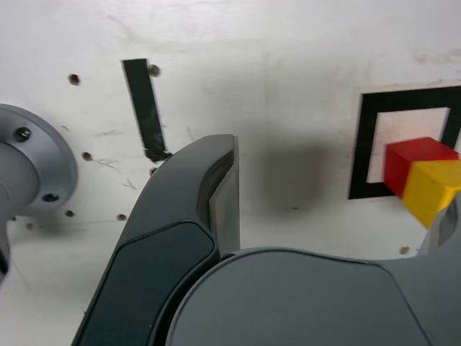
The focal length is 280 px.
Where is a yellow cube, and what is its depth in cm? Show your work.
Position in the image: (433, 184)
Edge pixels: (408, 210), (450, 160)
Span in the image = √((450 - 408)² + (210 - 160)²) = 65 px
Real span ≈ 4.7 cm
Distance = focal length · real span / span in the image = 280 · 4.7 / 65 = 20.2 cm
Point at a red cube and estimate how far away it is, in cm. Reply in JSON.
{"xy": [402, 154], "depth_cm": 23.0}
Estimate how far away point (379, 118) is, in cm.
24.1
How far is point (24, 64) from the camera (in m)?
0.215
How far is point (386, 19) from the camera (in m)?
0.207
